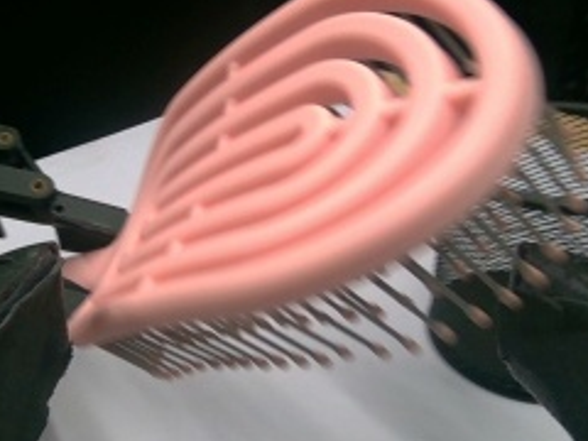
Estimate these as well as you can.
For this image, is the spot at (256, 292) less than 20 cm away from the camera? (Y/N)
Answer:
Y
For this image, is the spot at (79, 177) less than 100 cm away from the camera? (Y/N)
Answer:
Y
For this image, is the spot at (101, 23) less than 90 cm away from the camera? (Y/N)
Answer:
N
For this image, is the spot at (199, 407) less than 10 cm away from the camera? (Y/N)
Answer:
N
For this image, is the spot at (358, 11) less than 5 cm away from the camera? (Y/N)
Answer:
N
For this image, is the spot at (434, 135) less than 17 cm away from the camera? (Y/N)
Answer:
Y
